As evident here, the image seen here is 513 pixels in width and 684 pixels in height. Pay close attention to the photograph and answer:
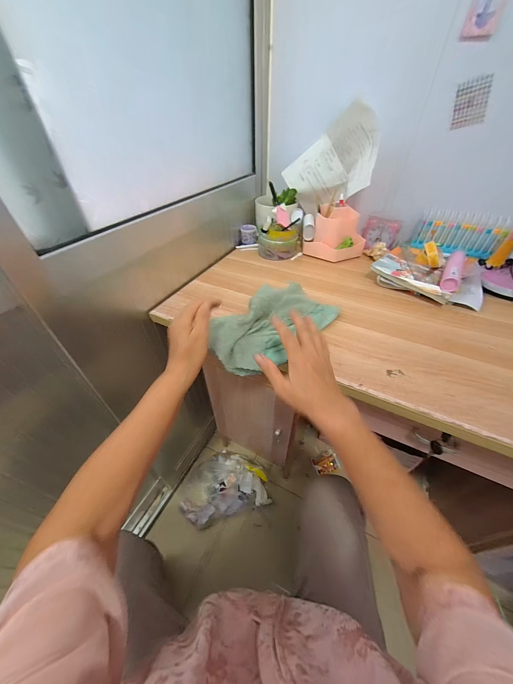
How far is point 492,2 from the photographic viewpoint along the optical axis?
1.500ft

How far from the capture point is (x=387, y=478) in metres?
0.283

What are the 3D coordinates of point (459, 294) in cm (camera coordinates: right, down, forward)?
(47.7, -11.2, 57.7)

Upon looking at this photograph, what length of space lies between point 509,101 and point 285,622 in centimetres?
99.9

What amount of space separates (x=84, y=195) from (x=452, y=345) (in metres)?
0.689

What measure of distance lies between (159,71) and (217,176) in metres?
0.235

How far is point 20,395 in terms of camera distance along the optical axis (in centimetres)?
46.4

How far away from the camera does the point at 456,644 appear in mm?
203

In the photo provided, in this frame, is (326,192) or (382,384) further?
(326,192)

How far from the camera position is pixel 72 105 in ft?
1.133

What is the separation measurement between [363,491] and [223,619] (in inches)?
8.36

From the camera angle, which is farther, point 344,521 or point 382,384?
point 344,521

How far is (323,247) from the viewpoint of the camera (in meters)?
0.699

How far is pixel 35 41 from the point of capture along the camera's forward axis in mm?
286

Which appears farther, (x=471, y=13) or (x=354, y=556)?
(x=471, y=13)

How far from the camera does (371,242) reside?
75.7 centimetres

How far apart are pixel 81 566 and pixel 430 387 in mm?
490

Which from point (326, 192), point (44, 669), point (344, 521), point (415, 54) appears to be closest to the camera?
point (44, 669)

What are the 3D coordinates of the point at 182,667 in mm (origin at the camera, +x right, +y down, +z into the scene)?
(-57, 254, 191)

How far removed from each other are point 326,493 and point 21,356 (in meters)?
0.629

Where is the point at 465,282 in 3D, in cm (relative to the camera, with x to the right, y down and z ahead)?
(51.5, -14.7, 60.6)

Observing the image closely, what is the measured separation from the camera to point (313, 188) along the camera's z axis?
754mm

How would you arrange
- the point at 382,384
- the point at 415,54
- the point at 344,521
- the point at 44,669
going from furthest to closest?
the point at 415,54
the point at 344,521
the point at 382,384
the point at 44,669
